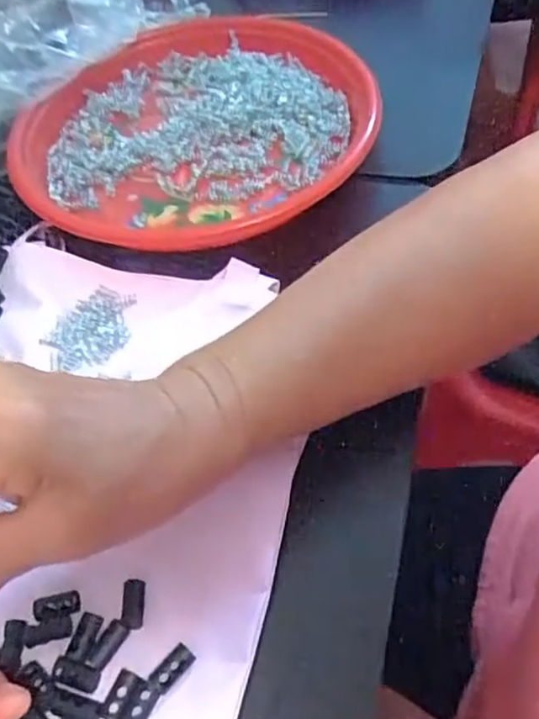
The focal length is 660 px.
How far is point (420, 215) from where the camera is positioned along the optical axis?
0.312 meters

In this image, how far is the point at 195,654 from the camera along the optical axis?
0.268 meters

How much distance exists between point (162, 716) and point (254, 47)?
438mm

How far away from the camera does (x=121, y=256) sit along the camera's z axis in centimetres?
39.3

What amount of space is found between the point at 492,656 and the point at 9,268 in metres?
0.367

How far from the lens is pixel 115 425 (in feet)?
0.722

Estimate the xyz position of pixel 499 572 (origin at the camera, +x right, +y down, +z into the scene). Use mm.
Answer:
(148, 137, 437)

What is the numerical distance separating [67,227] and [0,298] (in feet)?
0.202

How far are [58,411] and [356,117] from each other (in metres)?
0.312

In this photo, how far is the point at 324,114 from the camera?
43.9 cm

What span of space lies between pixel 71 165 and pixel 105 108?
6.6cm

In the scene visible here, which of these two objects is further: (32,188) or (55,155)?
(55,155)

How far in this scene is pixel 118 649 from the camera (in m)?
0.273

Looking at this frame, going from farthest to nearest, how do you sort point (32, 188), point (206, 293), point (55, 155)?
1. point (55, 155)
2. point (32, 188)
3. point (206, 293)

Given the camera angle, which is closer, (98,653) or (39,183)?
(98,653)

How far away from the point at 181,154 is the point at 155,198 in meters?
0.039

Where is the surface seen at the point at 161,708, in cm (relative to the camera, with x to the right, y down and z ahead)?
(-4.1, 13.2, 25.7)

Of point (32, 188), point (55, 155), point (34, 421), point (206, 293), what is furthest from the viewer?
point (55, 155)

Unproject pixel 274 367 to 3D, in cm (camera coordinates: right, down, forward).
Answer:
(0.2, 0.3, 26.2)

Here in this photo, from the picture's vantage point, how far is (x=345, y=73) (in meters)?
0.441

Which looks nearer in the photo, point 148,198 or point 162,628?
point 162,628

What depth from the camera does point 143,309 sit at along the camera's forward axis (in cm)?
36.5

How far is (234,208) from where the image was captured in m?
0.403
